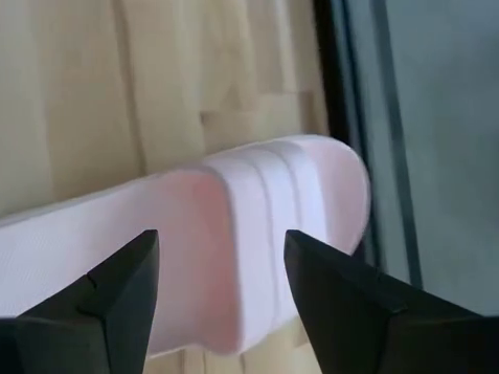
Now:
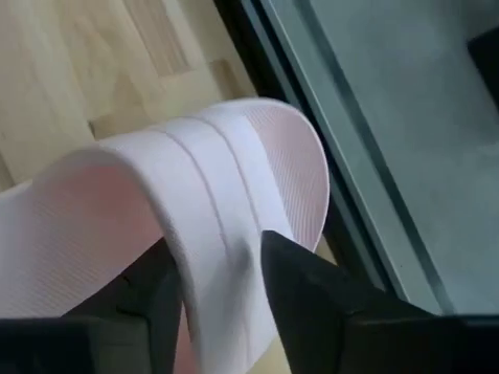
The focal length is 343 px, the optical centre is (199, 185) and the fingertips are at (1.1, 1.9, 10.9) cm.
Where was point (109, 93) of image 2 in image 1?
[220, 96]
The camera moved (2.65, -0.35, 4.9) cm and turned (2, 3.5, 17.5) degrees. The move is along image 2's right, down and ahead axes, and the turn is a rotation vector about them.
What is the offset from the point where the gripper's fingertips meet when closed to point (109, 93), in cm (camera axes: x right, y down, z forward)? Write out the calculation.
Same point in image 1: (220, 96)
Lens distortion: small
Without the rotation = (220, 96) rotated by (-2, -3.5, -17.5) degrees = (174, 109)
Disparity in x = 174 - 109 = 65 px
Pixels from centre = 174 - 199 = -25 px
Depth = (focal length · move right - pixels from centre · move ahead) / disparity = (343 · 2.65 - (-25) · 4.9) / 65 = (908.95 - (-122.5)) / 65 = 1031.45 / 65 = 15.9 cm
Right of the camera = (x - centre x) · depth / focal length = (109 - 199) · 15.9 / 343 = -4.2 cm
Down from the camera = (y - centre y) · depth / focal length = (93 - 185) · 15.9 / 343 = -4.3 cm
Offset = (right, down, depth) - fingertips = (-4.2, -4.3, 15.9) - (1.1, 1.9, 10.9) = (-5.3, -6.2, 5.0) cm
Between the fingers? no
